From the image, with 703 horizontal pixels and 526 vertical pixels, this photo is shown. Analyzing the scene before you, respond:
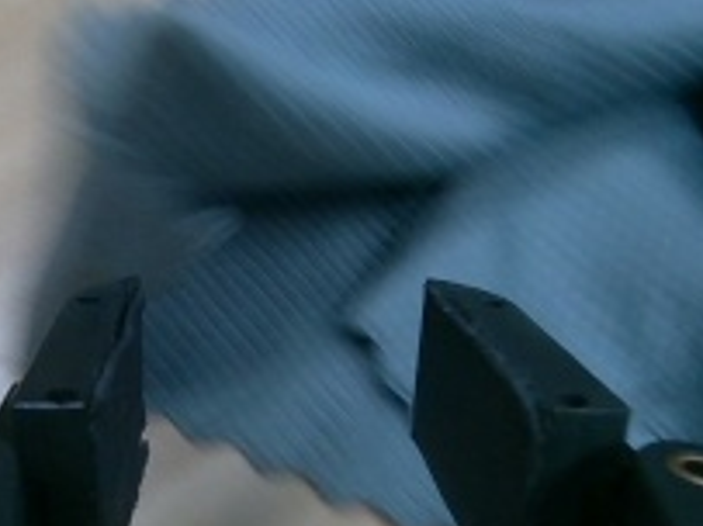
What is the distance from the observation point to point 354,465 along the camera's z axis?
0.137 metres

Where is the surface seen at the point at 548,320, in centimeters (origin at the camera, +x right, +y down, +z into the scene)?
(3.5, 1.1, 14.7)

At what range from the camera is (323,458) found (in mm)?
137

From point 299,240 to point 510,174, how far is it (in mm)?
43

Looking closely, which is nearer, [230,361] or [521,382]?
[521,382]

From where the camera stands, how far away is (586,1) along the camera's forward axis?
0.162m

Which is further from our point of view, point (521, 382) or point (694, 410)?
point (694, 410)

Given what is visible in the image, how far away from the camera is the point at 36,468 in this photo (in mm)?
68

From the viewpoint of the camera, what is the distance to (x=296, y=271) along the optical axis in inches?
5.72

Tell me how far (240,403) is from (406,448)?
32 mm

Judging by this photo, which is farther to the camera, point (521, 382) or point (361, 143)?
point (361, 143)

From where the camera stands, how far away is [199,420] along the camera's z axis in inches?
5.39

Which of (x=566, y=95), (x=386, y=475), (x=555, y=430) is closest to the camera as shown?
(x=555, y=430)

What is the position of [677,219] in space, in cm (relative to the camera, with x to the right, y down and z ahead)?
(6.2, -0.8, 16.1)

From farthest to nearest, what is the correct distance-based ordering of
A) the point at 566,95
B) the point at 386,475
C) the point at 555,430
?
1. the point at 566,95
2. the point at 386,475
3. the point at 555,430

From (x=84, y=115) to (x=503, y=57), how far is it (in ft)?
0.291

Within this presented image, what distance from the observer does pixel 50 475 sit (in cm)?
6.8

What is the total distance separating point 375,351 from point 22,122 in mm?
94

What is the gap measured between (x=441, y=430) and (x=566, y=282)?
6.6 centimetres

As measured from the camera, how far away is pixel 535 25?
0.472ft

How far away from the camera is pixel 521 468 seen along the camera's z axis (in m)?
0.076

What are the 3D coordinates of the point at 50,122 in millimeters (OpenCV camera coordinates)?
(-68, -32, 162)

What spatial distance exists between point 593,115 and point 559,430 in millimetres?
106
